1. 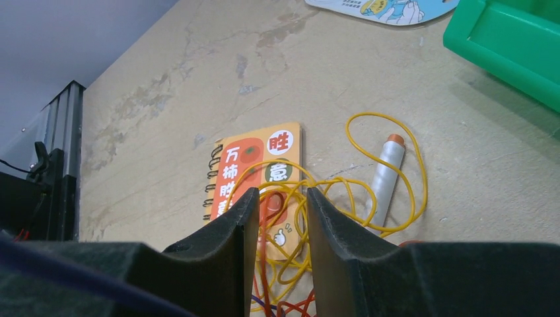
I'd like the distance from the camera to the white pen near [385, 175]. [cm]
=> 18
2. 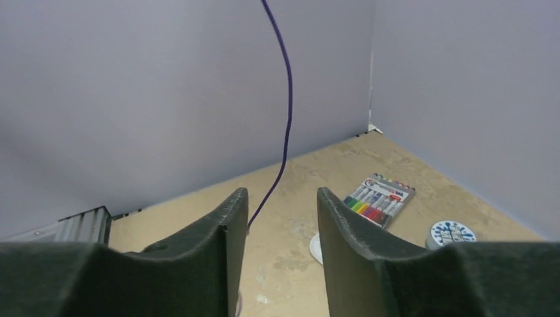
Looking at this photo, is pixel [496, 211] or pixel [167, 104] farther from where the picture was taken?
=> pixel [167, 104]
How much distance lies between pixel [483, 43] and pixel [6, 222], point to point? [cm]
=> 98
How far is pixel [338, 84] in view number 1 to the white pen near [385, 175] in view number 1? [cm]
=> 9
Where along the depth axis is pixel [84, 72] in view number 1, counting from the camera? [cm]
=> 55
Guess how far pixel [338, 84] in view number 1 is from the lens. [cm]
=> 23
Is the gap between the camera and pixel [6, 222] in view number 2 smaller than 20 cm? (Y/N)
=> N
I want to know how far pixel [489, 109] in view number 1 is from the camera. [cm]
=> 17
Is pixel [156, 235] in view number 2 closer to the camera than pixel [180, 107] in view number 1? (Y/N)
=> N
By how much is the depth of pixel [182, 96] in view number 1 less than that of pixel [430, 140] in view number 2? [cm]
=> 31
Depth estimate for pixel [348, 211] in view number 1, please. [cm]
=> 18
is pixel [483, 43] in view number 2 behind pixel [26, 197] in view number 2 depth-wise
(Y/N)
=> N
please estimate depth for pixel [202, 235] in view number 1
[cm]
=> 8
